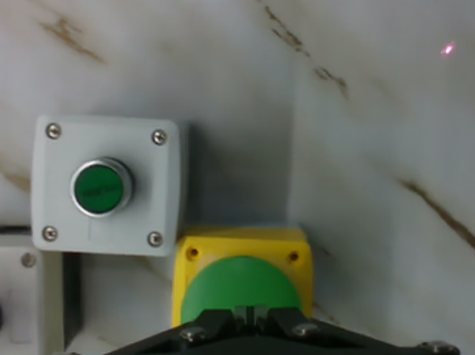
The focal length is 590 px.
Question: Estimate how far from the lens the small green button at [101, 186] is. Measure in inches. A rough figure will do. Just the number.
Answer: 11

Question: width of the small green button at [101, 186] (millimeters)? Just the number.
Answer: 27

